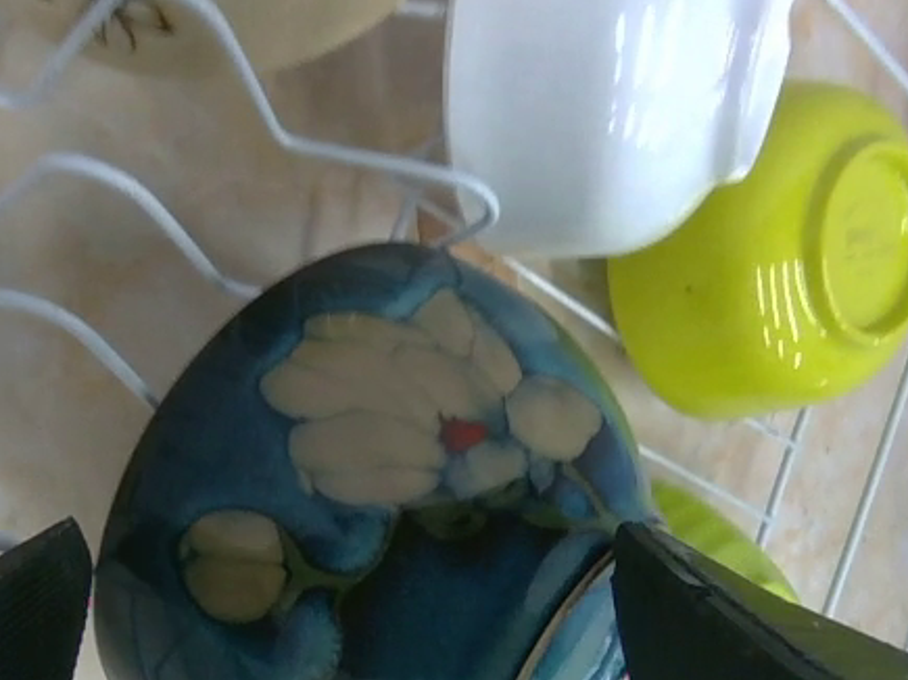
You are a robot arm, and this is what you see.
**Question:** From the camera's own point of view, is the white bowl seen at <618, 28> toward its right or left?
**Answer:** right

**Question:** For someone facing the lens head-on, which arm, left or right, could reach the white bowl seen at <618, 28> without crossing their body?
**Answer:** left

